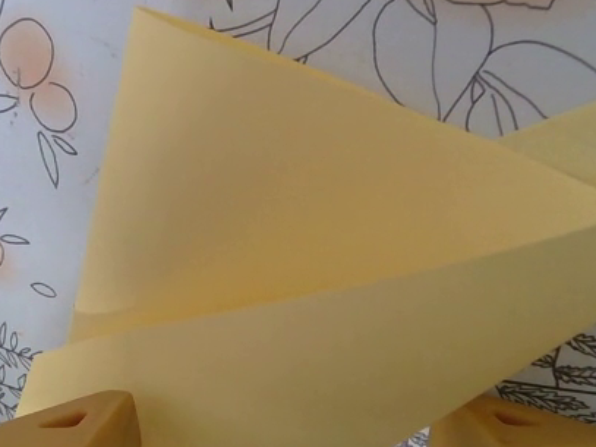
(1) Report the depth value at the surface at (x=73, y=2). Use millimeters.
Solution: 91 millimeters
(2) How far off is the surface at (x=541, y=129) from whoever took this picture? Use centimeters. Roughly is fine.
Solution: 7 centimeters
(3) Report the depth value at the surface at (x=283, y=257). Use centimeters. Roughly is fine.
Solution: 9 centimeters
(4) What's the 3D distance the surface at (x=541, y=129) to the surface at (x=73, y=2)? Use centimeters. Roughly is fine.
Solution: 7 centimeters
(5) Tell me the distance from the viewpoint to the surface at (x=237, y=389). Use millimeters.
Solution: 94 millimeters
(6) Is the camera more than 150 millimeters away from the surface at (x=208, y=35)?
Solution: Nope
